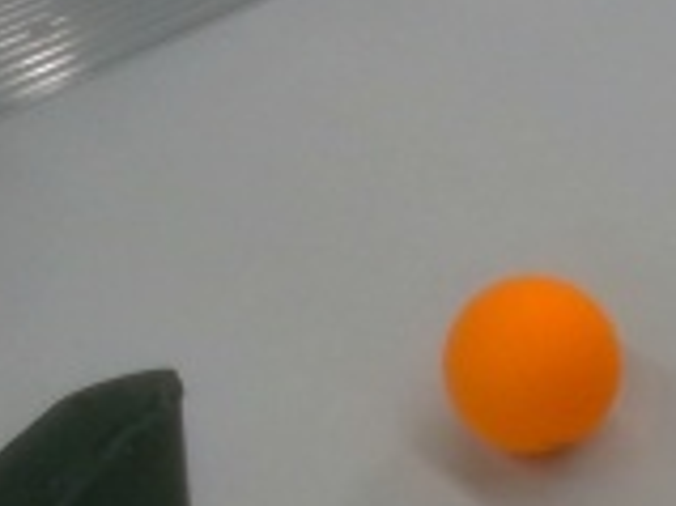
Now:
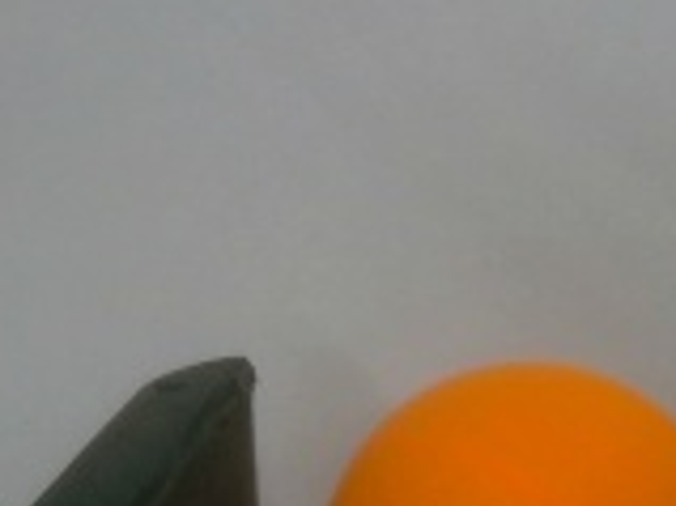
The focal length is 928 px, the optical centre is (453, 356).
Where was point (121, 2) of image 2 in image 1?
[299, 174]
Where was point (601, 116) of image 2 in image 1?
[563, 218]
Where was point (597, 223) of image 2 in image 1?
[562, 265]
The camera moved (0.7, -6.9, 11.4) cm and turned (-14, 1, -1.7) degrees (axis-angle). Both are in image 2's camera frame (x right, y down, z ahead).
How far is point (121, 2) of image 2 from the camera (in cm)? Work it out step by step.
Match in image 1: (299, 174)
Lens distortion: small
With the camera's turn undone = (299, 174) rotated by (14, -1, 1.7) degrees = (278, -85)
Parallax in x = 278 - 121 = 157 px
Pixels from centre = 278 - 453 = -175 px
Depth = (focal length * move right - pixels from centre * move ahead) / parallax = (928 * 0.7 - (-175) * 11.4) / 157 = (649.6 - (-1995)) / 157 = 2644.6 / 157 = 16.8 cm
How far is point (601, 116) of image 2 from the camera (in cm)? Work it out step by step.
Match in image 1: (563, 218)
Lens distortion: small
With the camera's turn undone = (563, 218) rotated by (14, -1, 1.7) degrees = (561, -24)
Parallax in y = -24 - 116 = -140 px
Pixels from centre = -24 - 356 = -380 px
Depth = (focal length * move down - pixels from centre * move ahead) / parallax = (928 * (-6.9) - (-380) * 11.4) / (-140) = (-6403.2 - (-4332)) / (-140) = -2071.2 / (-140) = 14.8 cm
